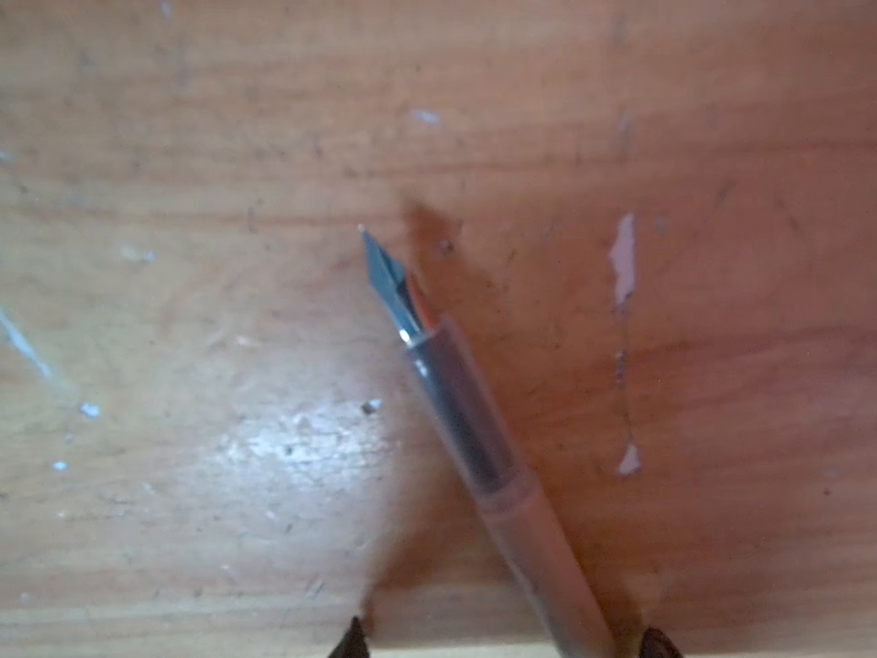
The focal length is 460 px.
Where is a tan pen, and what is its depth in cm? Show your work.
Location: (502, 484)
Edge pixels: (483, 520), (543, 490)
Size in pixels = sqrt((543 - 483)**2 + (520 - 490)**2) = 67 px
Physical size ~ 1.2 cm
Depth = focal length * physical size / size in pixels = 460 * 1.2 / 67 = 8.2 cm
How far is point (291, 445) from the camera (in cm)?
8.5
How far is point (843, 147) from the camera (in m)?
0.07
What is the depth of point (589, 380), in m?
0.08
